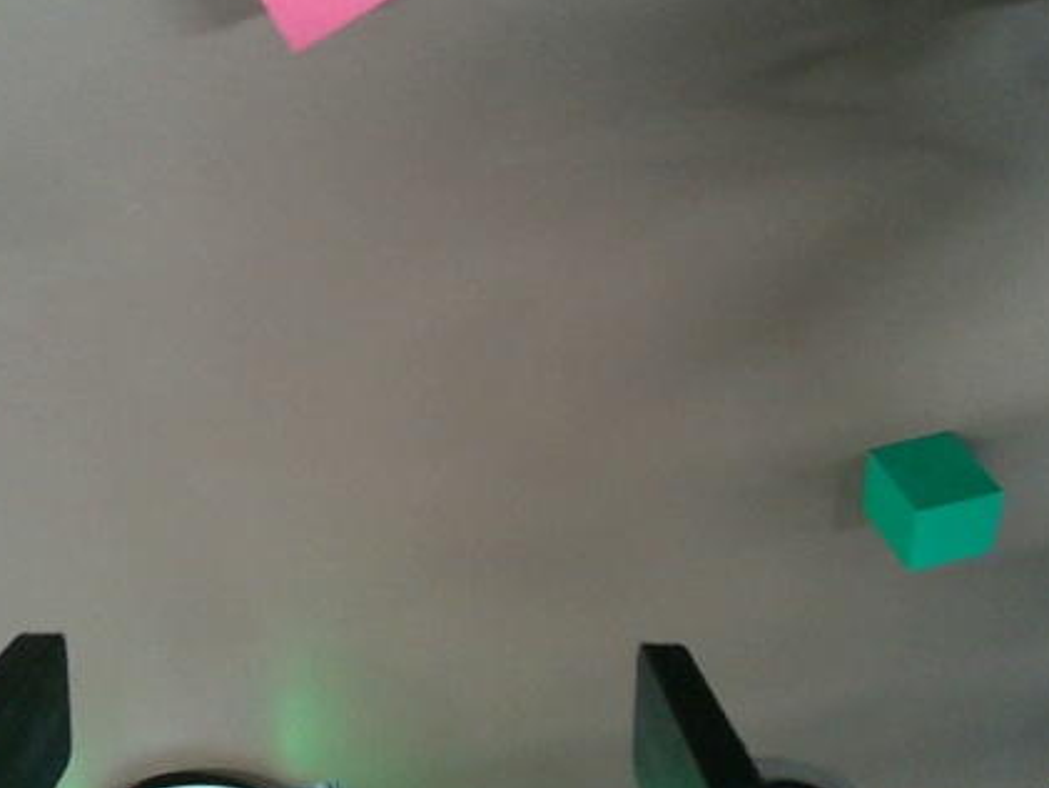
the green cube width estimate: 2.7 inches
